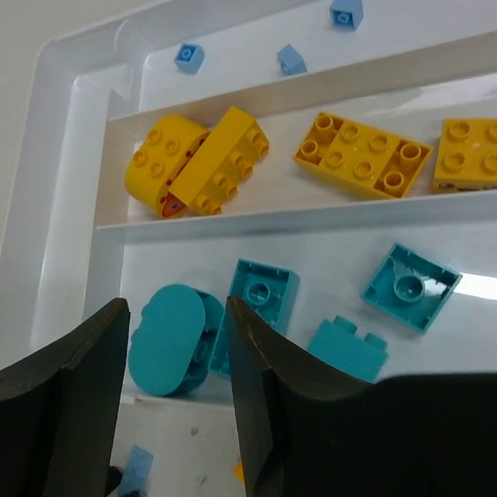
Query: Compared with the spot now at the image centre, does the light blue lego at x=410, y=286 slip out of the picture earlier or later when the camera turns left?
(A) later (B) earlier
Result: B
Query: In image pixels, stepping by dx = x of the small blue lego at x=190, y=56 minus x of the light blue lego at x=410, y=286 moves you which way, left or right?
(A) right (B) left
Result: B
Query: Suppose the image is a map with north at the top. Is the light blue lego at x=410, y=286 north of the small blue lego at x=190, y=56?
(A) no (B) yes
Result: A
Query: If the camera were centred on the small blue lego at x=190, y=56 and should pan to centre the tiny light blue brick at x=347, y=15, which pan direction would be an error, right or left?
(A) left (B) right
Result: A
Query: For the quickest grab of the tiny light blue brick at x=347, y=15, should the gripper parked at the right or left edge of the picture be used?
(A) left (B) right
Result: B
Query: First claim: the small blue lego at x=190, y=56 is closer to the camera than the light blue lego at x=410, y=286. Second claim: the light blue lego at x=410, y=286 is closer to the camera than the small blue lego at x=190, y=56. Which should be accepted, the first claim or the second claim?
(A) the second claim (B) the first claim
Result: A
